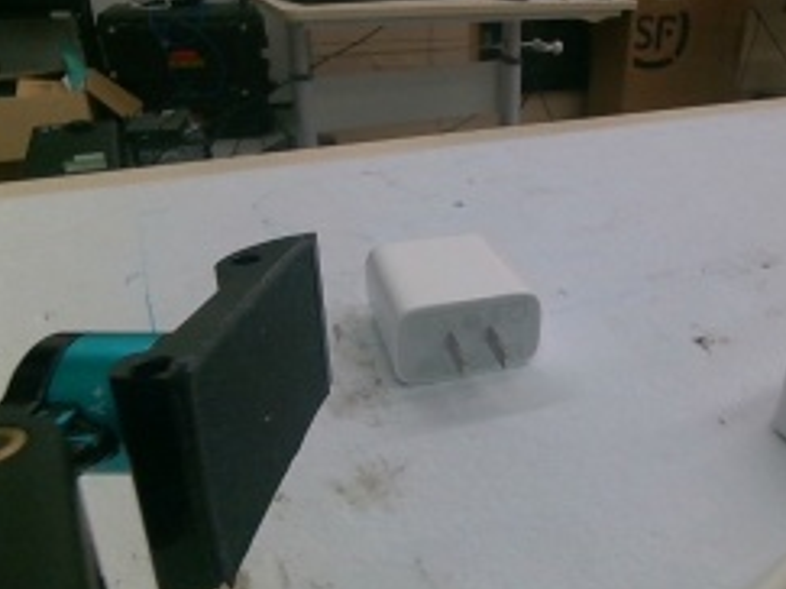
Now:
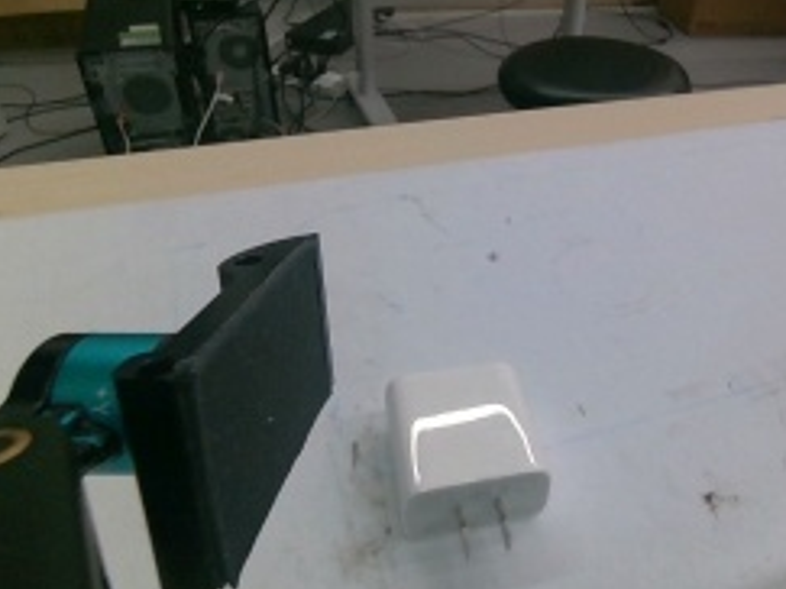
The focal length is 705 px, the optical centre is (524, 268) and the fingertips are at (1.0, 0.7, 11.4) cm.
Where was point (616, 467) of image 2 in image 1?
[604, 327]
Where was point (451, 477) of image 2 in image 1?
[439, 299]
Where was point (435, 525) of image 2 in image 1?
[428, 364]
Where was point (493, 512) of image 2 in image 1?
[487, 349]
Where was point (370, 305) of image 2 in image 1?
[342, 239]
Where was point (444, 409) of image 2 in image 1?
[426, 266]
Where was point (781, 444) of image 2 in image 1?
[760, 304]
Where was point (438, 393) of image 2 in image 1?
[419, 258]
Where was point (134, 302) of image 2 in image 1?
[99, 250]
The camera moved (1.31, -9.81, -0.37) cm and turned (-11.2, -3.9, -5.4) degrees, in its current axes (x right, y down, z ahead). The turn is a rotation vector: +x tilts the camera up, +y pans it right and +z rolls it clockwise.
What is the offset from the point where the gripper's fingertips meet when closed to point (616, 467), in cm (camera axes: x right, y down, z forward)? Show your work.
Match in image 1: (604, 327)
Lens distortion: small
Corrected for the turn = (604, 327) rotated by (11.2, 3.9, 5.4) degrees = (654, 198)
Disparity in y = 198 - 467 = -269 px
Pixels from centre = 198 - 268 = -70 px
Depth = (focal length × move down - pixels from centre × move ahead) / disparity = (705 × (-9.81) - (-70) × (-0.37)) / (-269) = (-6916.05 - 25.9) / (-269) = -6941.95 / (-269) = 25.8 cm
Right of the camera = (x - centre x) × depth / focal length = (616 - 524) × 25.8 / 705 = 3.4 cm
Down from the camera = (y - centre y) × depth / focal length = (467 - 268) × 25.8 / 705 = 7.3 cm
Offset = (right, down, depth) - fingertips = (3.4, 7.3, 25.8) - (1.0, 0.7, 11.4) = (2.4, 6.6, 14.4) cm
Between the fingers? no
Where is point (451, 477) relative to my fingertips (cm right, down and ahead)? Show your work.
Match in image 1: (439, 299)
Lens distortion: small
Corrected for the turn = (439, 299) rotated by (11.2, 3.9, 5.4) degrees = (491, 155)
Disparity in y = 155 - 477 = -322 px
Pixels from centre = 155 - 268 = -113 px
Depth = (focal length × move down - pixels from centre × move ahead) / disparity = (705 × (-9.81) - (-113) × (-0.37)) / (-322) = (-6916.05 - 41.81) / (-322) = -6957.86 / (-322) = 21.6 cm
Right of the camera = (x - centre x) × depth / focal length = (451 - 524) × 21.6 / 705 = -2.2 cm
Down from the camera = (y - centre y) × depth / focal length = (477 - 268) × 21.6 / 705 = 6.4 cm
Offset = (right, down, depth) - fingertips = (-2.2, 6.4, 21.6) - (1.0, 0.7, 11.4) = (-3.2, 5.7, 10.2) cm
Between the fingers? no
